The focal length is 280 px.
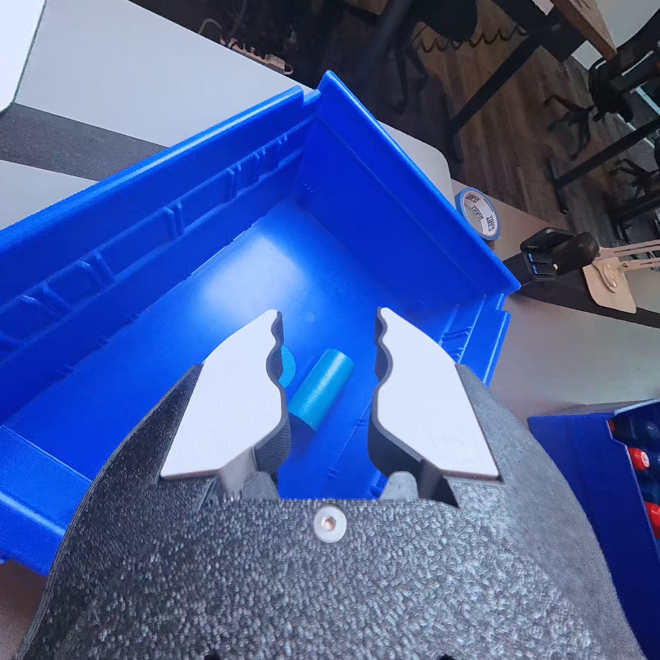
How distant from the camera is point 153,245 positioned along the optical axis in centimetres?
15.6

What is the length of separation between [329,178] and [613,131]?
17.541ft

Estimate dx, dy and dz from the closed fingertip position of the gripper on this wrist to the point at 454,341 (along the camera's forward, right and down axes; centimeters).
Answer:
(8.4, 10.3, 1.7)

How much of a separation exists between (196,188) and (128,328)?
104 millimetres

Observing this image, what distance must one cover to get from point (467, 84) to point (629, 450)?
111.25 inches

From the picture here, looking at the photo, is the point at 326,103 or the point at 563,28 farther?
the point at 563,28

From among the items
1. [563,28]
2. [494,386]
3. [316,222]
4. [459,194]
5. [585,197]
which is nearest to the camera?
[316,222]

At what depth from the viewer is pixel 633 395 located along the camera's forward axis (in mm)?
565

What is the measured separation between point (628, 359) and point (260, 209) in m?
0.81

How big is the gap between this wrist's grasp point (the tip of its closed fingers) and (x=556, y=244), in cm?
48.8

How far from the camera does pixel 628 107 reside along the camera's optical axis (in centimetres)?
244.5

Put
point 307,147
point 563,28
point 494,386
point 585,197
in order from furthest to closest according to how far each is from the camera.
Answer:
point 585,197 > point 563,28 > point 494,386 > point 307,147

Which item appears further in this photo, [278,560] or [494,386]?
[494,386]

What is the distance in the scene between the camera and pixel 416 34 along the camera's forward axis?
1492 mm

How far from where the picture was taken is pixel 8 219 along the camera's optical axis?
0.17 m

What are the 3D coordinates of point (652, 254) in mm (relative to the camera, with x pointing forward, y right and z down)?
(2997, 3488, -820)

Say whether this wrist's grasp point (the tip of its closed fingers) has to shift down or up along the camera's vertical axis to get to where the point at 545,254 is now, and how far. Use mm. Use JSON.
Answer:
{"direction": "up", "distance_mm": 111}

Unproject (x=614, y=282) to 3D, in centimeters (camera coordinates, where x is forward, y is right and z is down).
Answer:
(65.7, 67.6, -11.3)

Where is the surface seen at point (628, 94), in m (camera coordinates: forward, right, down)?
(2.404, 2.592, -2.049)

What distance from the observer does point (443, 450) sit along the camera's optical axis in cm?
6.6

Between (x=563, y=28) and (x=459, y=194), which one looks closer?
(x=459, y=194)

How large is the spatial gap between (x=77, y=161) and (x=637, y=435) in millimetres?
716

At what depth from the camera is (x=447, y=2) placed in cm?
131.9

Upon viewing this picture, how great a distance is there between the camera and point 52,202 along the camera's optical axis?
188 mm

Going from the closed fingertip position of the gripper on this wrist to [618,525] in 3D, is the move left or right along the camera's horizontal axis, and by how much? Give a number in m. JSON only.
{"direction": "right", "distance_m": 0.316}

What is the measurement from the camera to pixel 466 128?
2007 mm

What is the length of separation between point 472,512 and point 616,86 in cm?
394.2
